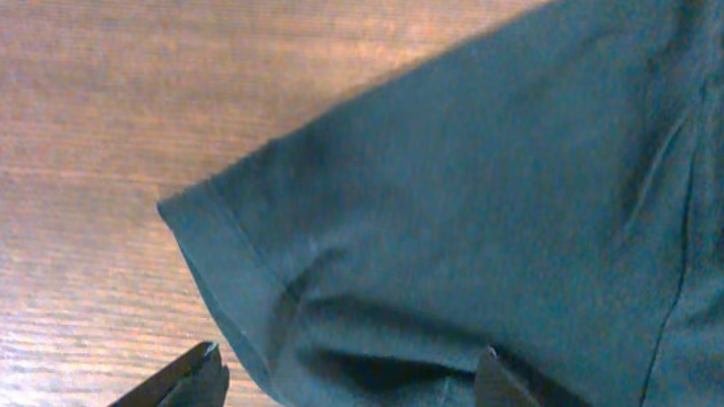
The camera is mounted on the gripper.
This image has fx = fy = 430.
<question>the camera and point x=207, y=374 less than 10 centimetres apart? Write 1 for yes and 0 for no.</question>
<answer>1</answer>
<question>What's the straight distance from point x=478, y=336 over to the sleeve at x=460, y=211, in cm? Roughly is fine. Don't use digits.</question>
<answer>five centimetres</answer>
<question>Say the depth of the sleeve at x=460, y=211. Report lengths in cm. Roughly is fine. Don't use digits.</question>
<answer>sixteen centimetres</answer>
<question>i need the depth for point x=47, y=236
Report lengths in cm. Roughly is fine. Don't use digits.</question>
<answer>sixteen centimetres</answer>
